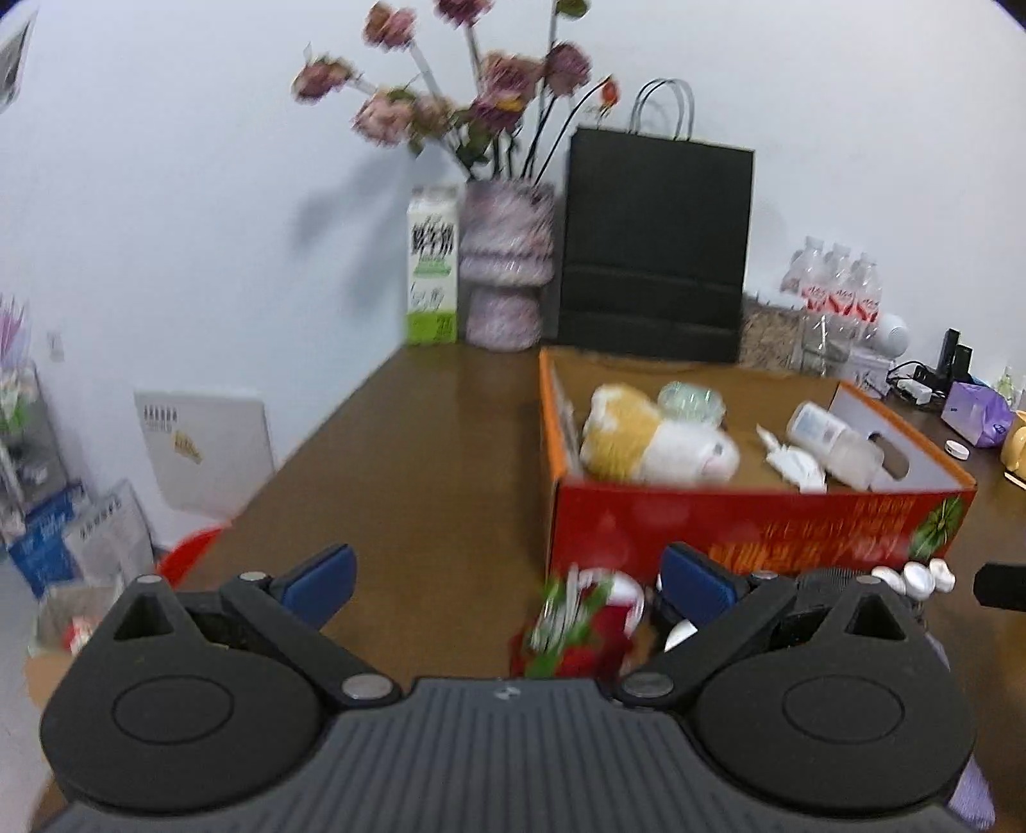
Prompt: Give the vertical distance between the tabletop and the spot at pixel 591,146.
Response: Relative to the tabletop, the height of the spot at pixel 591,146 is 29.3cm.

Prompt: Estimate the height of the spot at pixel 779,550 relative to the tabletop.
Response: Measured up from the tabletop, the spot at pixel 779,550 is at 2.8cm.

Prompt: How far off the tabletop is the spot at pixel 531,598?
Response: Relative to the tabletop, the height of the spot at pixel 531,598 is 0.0cm.

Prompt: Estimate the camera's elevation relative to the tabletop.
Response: The camera is 19.3cm above the tabletop.

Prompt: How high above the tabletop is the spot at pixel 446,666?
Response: Measured up from the tabletop, the spot at pixel 446,666 is at 0.0cm.

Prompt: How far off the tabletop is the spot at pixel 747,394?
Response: The spot at pixel 747,394 is 3.9cm above the tabletop.

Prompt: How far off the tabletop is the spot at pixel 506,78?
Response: The spot at pixel 506,78 is 35.8cm above the tabletop.

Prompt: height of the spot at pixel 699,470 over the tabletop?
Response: Relative to the tabletop, the height of the spot at pixel 699,470 is 3.0cm.

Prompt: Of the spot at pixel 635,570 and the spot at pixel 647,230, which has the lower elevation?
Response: The one that's lower is the spot at pixel 635,570.

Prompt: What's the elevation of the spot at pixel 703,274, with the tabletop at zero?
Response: The spot at pixel 703,274 is 13.0cm above the tabletop.

